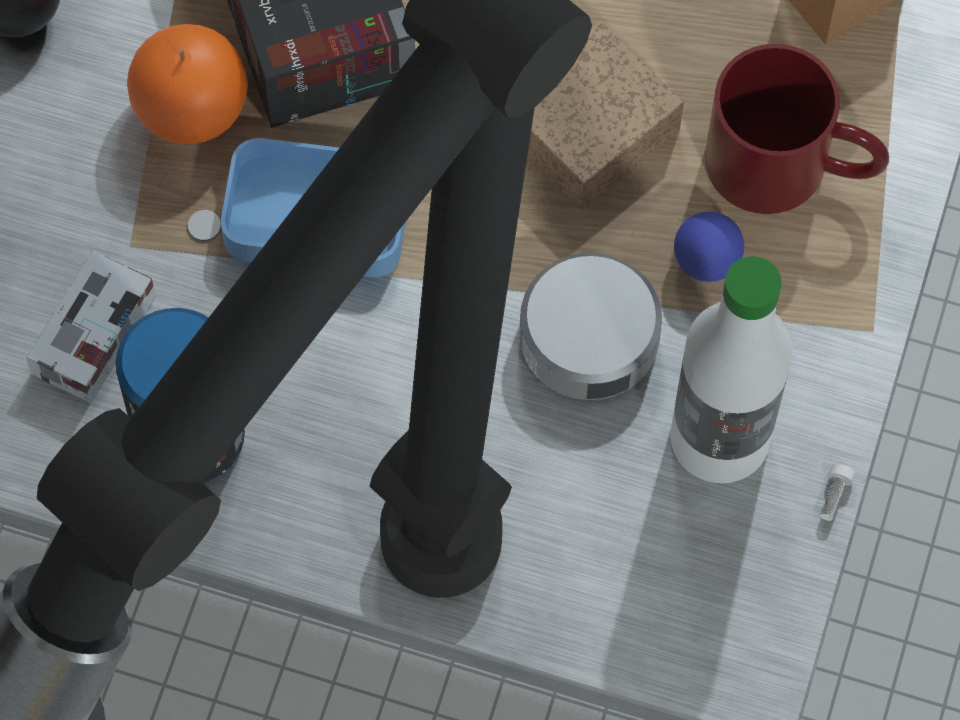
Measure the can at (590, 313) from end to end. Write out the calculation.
Real size ≈ 8.8 cm
Edge pixels: (590, 253), (590, 399)
Size in pixels = 399 - 253 = 146 px
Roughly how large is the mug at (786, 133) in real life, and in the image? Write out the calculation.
Real size ≈ 10.2 cm
Edge pixels: (752, 47), (810, 195)
Size in pixels = √((810 - 752)² + (195 - 47)²) = 159 px
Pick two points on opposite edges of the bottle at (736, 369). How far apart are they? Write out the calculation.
Real size ≈ 5.8 cm
Edge pixels: (683, 356), (785, 382)
Size in pixels = √((785 - 683)² + (382 - 356)²) = 105 px
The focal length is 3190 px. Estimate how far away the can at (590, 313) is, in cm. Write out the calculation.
Depth = focal length × real size / size in pixels = 3190 × 8.8 / 146 = 192.3 cm
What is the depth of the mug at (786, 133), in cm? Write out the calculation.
Depth = focal length × real size / size in pixels = 3190 × 10.2 / 159 = 204.6 cm
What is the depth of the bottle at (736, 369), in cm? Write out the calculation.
Depth = focal length × real size / size in pixels = 3190 × 5.8 / 105 = 176.2 cm
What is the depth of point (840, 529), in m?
1.89
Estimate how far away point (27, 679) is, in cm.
141.5
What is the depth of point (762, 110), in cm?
199.0
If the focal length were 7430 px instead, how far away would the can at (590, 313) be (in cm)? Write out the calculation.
Depth = focal length × real size / size in pixels = 7430 × 8.8 / 146 = 447.8 cm
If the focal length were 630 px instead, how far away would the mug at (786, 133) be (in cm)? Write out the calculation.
Depth = focal length × real size / size in pixels = 630 × 10.2 / 159 = 40.4 cm
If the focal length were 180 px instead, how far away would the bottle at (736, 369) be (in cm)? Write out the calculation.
Depth = focal length × real size / size in pixels = 180 × 5.8 / 105 = 9.9 cm
